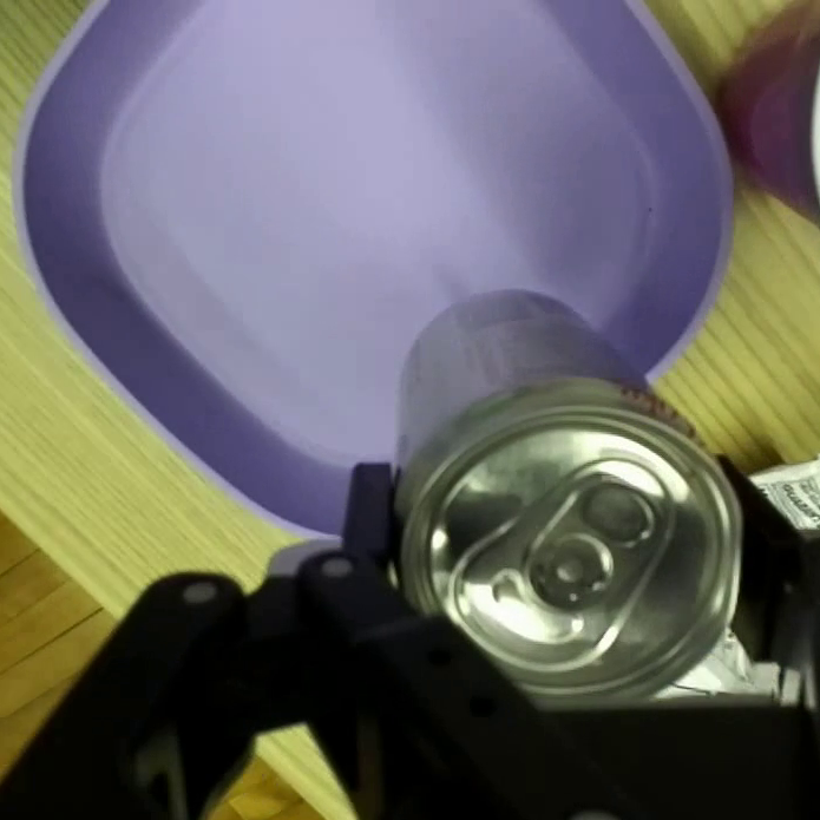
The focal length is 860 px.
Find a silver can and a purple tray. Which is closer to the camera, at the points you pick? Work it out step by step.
Silver can: pixel (566, 503), depth: about 13.9 cm
Purple tray: pixel (314, 166), depth: about 26.8 cm
Compare the depths: 13.9 < 26.8
Answer: silver can
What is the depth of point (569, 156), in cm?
26.1
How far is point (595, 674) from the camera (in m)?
0.14
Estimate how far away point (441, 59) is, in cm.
25.5
